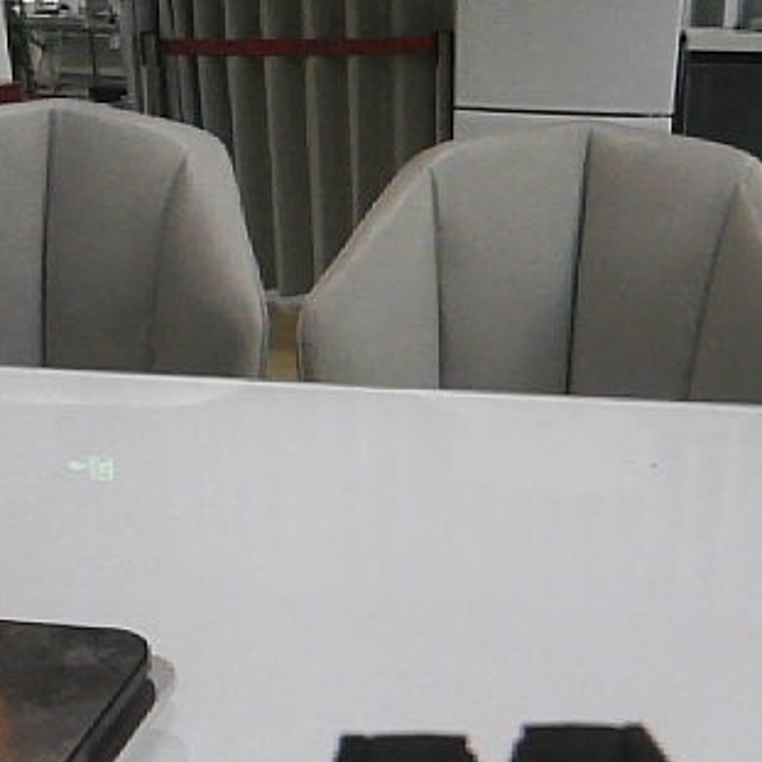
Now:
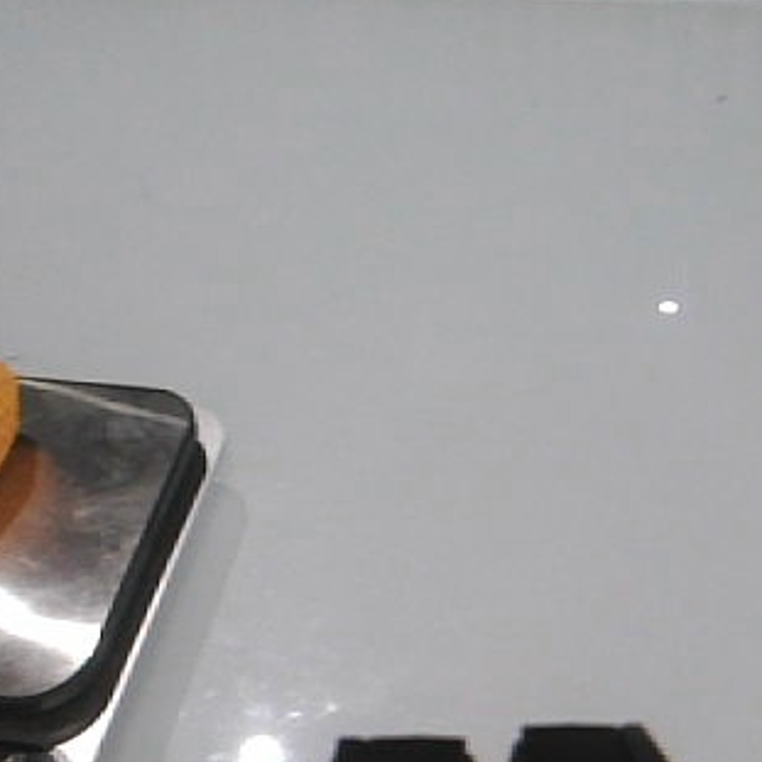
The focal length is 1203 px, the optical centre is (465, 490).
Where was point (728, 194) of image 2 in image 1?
[661, 530]
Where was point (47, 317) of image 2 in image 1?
[17, 600]
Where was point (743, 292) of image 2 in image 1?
[676, 599]
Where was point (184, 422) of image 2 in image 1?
[139, 654]
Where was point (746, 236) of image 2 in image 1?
[677, 559]
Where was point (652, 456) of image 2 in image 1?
[591, 720]
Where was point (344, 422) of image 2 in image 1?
[292, 685]
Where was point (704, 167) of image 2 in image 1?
[639, 511]
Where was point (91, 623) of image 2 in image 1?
out of view
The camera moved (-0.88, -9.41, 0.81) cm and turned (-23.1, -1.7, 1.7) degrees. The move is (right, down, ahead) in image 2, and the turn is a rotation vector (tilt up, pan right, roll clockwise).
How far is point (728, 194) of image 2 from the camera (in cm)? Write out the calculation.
In image 1: (661, 530)
Lens distortion: small
Without the rotation = (661, 530) rotated by (23.1, 1.7, -1.7) degrees = (708, 15)
Shift in y = 15 - 194 = -179 px
Pixels from centre = 15 - 490 = -475 px
Depth = (focal length × move down - pixels from centre × move ahead) / shift = (1203 × (-9.41) - (-475) × 0.81) / (-179) = (-11320.23 - (-384.75)) / (-179) = -10935.48 / (-179) = 61.1 cm
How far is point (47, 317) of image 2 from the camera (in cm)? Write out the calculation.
In image 1: (17, 600)
Lens distortion: small
Without the rotation = (17, 600) rotated by (23.1, 1.7, -1.7) degrees = (35, 117)
Shift in y = 117 - 317 = -200 px
Pixels from centre = 117 - 490 = -373 px
Depth = (focal length × move down - pixels from centre × move ahead) / shift = (1203 × (-9.41) - (-373) × 0.81) / (-200) = (-11320.23 - (-302.13)) / (-200) = -11018.1 / (-200) = 55.1 cm
